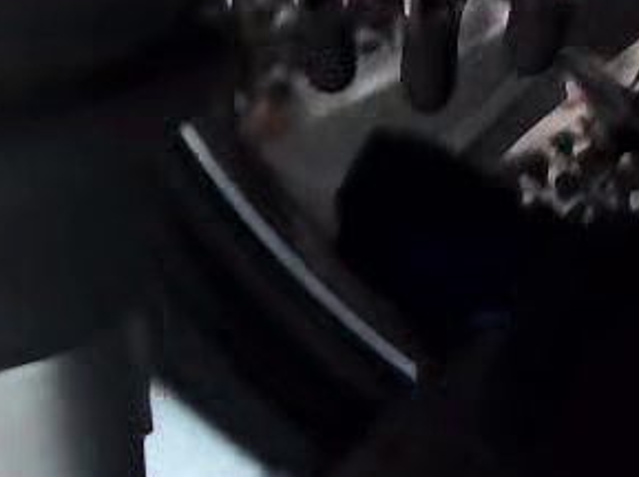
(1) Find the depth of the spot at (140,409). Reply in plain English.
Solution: The estimated depth of the spot at (140,409) from the camera is 86 millimeters.
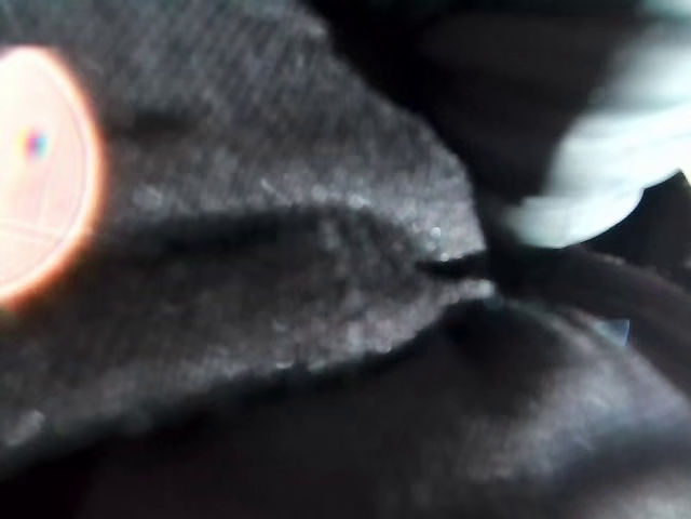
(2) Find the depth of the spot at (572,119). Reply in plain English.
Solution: The estimated depth of the spot at (572,119) from the camera is 66 millimeters.
